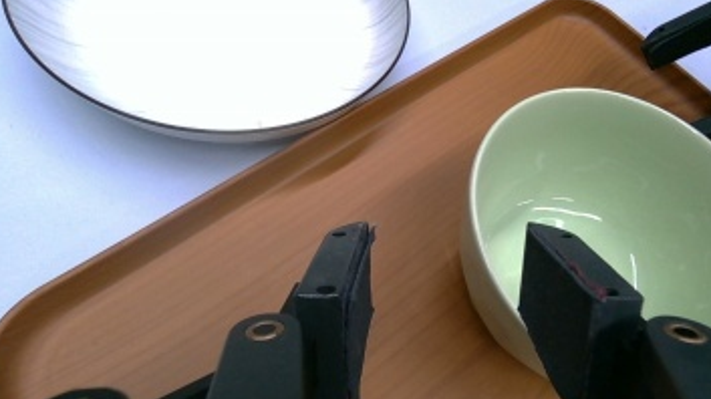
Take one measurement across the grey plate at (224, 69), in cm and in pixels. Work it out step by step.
Real size ~ 14.5 cm
Edges: (45, 68), (389, 68)
Size in pixels = 389 - 45 = 344 px
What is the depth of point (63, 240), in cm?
17.5
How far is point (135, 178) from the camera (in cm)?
19.2
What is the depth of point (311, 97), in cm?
22.1
